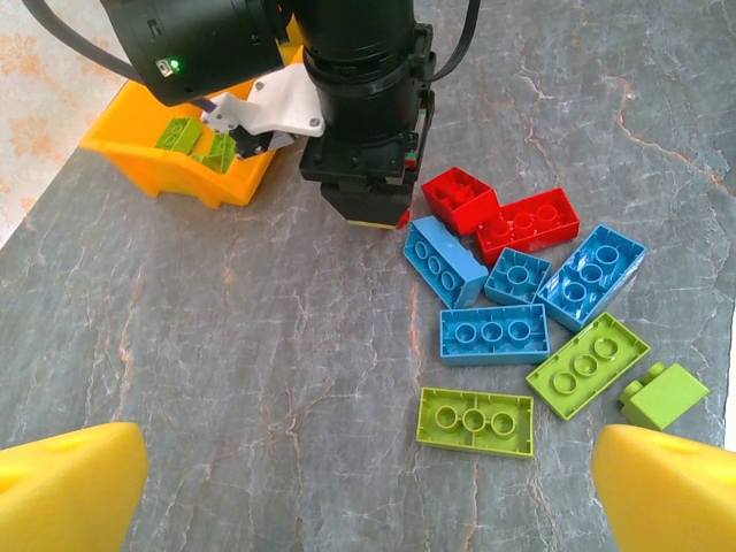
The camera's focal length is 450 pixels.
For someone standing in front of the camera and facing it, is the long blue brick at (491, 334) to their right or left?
left
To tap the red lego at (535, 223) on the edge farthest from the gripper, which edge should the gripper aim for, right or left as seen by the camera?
right
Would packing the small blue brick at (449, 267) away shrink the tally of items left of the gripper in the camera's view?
no
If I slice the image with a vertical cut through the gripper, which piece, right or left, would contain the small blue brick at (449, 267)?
right
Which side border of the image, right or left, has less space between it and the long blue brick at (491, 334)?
right
